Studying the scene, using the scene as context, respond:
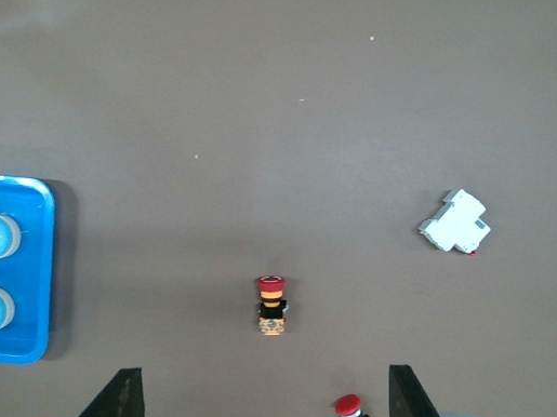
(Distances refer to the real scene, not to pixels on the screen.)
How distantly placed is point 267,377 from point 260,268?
0.16 metres

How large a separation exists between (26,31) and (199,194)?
0.34 m

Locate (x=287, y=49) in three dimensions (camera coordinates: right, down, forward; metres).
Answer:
(0.012, -0.221, 0.586)

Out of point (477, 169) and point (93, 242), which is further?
point (93, 242)

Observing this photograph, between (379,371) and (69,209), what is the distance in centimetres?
50.4

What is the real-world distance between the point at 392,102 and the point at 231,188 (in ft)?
0.83

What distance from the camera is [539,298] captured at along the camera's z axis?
572mm

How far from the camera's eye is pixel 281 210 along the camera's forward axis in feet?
1.95

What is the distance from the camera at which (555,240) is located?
569mm

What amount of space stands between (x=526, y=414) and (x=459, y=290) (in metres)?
0.21

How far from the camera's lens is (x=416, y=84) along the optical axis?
0.58 m

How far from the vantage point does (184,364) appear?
0.61m

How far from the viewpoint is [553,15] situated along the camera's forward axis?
0.56m

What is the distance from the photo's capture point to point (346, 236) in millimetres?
588

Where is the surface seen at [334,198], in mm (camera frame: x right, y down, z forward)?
(79, -14, 588)

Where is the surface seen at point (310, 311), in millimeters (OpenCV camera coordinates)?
(47, 148, 594)

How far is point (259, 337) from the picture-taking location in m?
0.60

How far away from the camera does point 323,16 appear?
582 mm

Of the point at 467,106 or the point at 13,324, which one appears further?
the point at 13,324

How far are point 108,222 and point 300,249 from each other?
278mm
